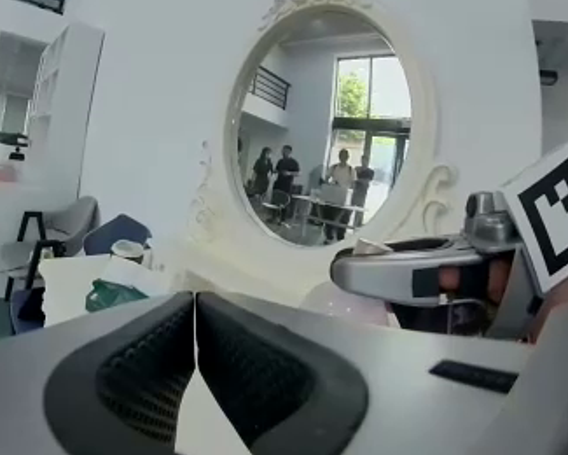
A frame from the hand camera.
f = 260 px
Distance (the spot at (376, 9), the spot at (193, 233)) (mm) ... 732
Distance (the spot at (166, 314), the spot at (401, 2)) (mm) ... 692
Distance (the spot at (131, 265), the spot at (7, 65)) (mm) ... 3961
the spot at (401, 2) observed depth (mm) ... 457
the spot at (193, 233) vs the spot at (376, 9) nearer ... spot at (376, 9)
